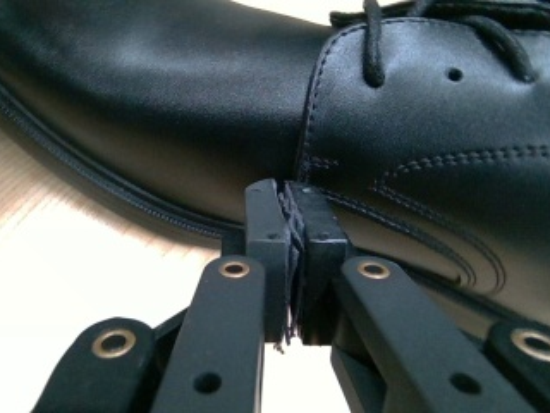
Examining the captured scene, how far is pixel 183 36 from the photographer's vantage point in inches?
4.39

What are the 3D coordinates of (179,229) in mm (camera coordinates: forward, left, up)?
(137, 36, -9)

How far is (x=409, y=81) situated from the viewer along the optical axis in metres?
0.10

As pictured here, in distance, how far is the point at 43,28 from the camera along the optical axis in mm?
109

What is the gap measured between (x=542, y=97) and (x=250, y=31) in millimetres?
79

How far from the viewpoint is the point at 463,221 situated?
102 mm

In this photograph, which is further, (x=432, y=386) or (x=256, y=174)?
(x=256, y=174)

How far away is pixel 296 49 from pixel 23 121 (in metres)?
0.10

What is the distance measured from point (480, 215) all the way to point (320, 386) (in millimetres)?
86

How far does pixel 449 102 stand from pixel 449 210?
28 millimetres

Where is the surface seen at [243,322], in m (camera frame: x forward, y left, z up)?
(0.060, 0.005, -0.019)

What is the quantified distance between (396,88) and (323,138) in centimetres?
2.2

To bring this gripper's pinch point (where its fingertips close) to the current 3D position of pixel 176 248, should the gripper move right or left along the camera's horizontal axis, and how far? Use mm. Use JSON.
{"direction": "left", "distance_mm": 38}

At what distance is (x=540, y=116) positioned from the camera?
3.75 inches

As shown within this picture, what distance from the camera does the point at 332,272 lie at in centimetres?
8.2

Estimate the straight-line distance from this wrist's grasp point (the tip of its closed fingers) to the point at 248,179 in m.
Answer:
0.01

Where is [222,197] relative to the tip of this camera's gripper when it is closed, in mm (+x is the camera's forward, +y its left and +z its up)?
(8, 17, 5)

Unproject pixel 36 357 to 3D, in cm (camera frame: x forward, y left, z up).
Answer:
(11.0, 7.4, -4.7)

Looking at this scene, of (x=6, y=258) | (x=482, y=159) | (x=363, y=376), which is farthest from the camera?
(x=6, y=258)

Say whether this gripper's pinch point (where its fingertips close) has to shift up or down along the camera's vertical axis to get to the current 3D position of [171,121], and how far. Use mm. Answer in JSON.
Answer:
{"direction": "up", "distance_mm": 26}

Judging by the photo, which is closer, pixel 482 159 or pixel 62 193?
pixel 482 159

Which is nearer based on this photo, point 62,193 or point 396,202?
point 396,202

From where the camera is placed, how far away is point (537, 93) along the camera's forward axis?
0.10 meters

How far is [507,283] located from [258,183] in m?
0.08

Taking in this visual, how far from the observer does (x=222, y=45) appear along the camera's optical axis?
10.9cm

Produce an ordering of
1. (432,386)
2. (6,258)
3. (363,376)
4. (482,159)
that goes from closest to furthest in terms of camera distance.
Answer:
1. (432,386)
2. (363,376)
3. (482,159)
4. (6,258)

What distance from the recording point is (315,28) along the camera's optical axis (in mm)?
113
